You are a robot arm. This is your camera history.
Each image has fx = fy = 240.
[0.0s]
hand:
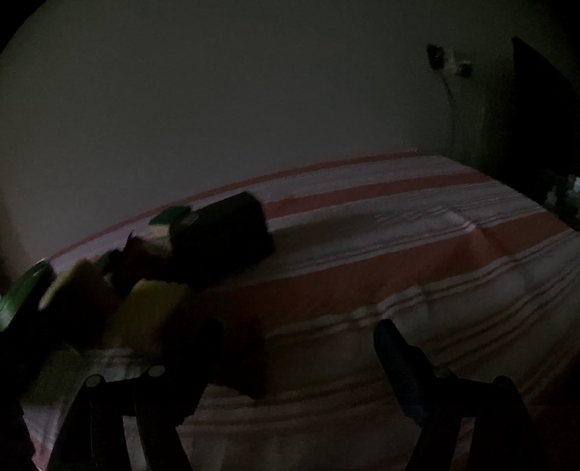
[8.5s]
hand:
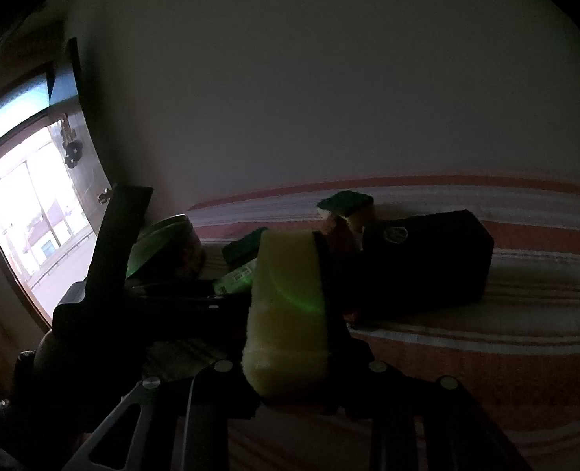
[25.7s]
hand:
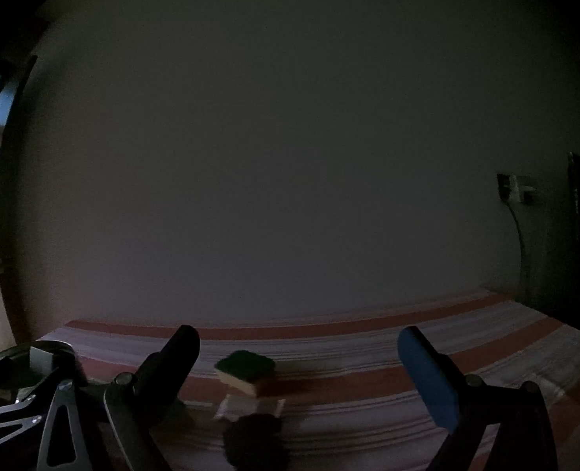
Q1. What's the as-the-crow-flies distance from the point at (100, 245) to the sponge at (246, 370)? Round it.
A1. 50 cm

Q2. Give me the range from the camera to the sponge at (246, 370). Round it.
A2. 26 cm

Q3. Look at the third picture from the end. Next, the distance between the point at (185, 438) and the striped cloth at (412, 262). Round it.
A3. 21 cm

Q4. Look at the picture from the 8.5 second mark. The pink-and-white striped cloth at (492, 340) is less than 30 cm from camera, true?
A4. Yes

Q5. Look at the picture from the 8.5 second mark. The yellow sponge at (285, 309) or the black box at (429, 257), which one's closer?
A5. The yellow sponge

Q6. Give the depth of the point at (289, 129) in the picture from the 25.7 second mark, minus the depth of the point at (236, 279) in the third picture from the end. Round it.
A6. 24 cm

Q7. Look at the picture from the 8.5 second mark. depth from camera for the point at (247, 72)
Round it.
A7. 46 cm

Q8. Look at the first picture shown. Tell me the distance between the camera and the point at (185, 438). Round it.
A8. 9 cm

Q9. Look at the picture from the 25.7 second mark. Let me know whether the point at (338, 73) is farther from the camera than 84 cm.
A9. No

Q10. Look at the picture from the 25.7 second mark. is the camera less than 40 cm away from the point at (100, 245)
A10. No

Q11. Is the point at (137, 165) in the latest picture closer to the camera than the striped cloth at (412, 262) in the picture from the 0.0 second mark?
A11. No

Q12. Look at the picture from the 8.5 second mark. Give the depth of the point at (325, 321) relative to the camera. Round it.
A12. 8 cm

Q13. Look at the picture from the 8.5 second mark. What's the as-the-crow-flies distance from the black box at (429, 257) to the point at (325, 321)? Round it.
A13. 10 cm

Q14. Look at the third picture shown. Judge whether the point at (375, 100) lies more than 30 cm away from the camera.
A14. Yes

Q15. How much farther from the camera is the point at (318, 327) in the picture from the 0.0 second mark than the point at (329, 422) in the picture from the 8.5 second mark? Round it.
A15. 4 cm

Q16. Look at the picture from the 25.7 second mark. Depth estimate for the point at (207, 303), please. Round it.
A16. 49 cm

